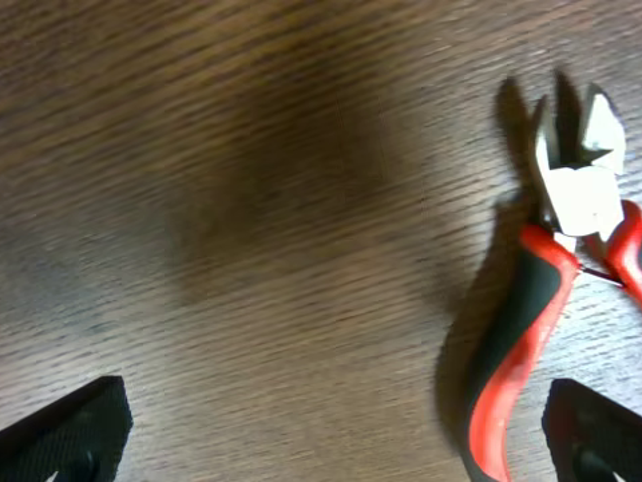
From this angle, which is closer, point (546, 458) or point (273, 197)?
point (273, 197)

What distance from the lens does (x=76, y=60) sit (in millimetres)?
85

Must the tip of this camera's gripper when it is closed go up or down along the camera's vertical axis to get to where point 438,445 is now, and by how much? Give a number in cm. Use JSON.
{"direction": "down", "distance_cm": 2.7}

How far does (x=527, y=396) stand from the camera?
0.401ft

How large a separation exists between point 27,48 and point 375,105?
0.069 m

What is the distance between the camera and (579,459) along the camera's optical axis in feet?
0.265

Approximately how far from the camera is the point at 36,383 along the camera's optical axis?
121mm

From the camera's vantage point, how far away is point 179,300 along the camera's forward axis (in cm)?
10.9

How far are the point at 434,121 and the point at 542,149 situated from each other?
0.022 metres

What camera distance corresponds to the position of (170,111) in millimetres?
89

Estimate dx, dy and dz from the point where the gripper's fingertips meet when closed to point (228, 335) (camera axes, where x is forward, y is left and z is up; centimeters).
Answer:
(1.8, 2.6, 1.0)

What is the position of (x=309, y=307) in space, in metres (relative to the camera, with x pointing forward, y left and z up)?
(0.109, 0.003, -0.017)

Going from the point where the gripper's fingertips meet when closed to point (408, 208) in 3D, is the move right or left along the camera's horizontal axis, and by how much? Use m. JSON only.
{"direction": "right", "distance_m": 0.018}

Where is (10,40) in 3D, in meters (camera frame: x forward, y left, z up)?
(0.084, 0.060, 0.038)

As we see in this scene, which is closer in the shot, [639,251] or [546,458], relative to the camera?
[639,251]

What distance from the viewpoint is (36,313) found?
111 millimetres

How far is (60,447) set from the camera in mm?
74

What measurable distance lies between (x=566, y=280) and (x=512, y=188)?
0.90 inches

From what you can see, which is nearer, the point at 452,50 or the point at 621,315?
the point at 452,50

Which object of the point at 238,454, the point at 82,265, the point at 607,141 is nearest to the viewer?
the point at 607,141

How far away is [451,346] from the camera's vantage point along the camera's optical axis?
0.114 metres

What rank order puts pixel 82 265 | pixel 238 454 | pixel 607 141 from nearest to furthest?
pixel 607 141
pixel 82 265
pixel 238 454

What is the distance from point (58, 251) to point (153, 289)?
2.3 centimetres

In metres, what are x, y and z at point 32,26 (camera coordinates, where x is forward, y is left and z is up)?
(0.083, 0.055, 0.041)

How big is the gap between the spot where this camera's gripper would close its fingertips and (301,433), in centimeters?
4.1

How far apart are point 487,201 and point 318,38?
0.165ft
